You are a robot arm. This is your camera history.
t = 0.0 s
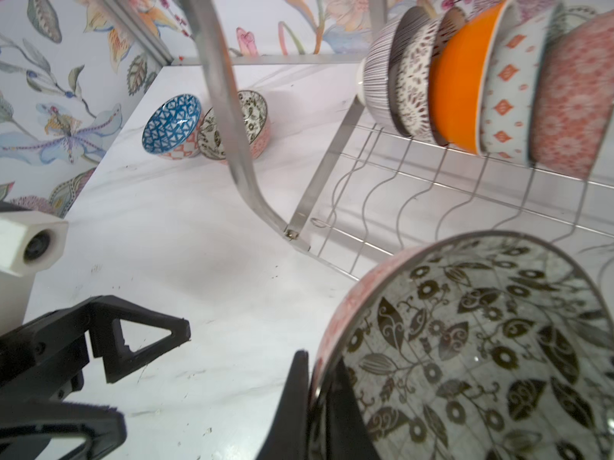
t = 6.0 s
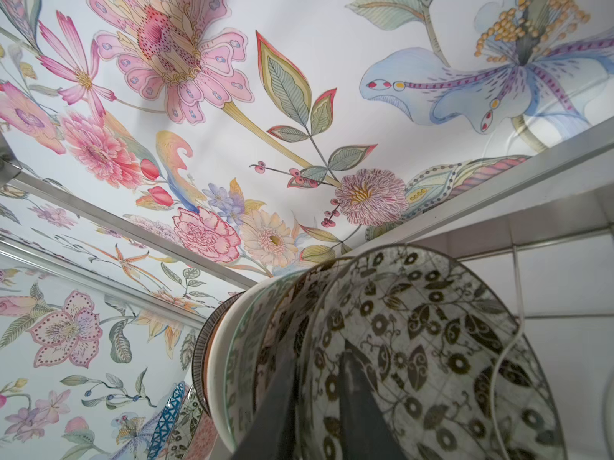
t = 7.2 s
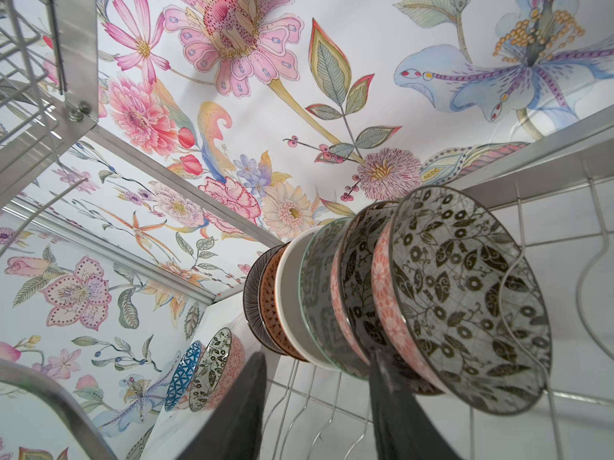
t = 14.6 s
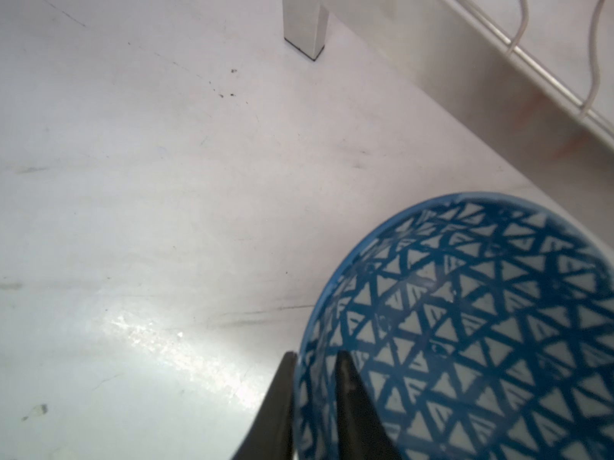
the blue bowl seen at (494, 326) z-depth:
12 cm
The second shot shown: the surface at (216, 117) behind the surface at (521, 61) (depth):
10 cm
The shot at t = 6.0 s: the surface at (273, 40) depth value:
22 cm
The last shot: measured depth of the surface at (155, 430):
13 cm
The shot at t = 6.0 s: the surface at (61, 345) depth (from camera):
66 cm
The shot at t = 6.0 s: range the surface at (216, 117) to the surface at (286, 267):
27 cm
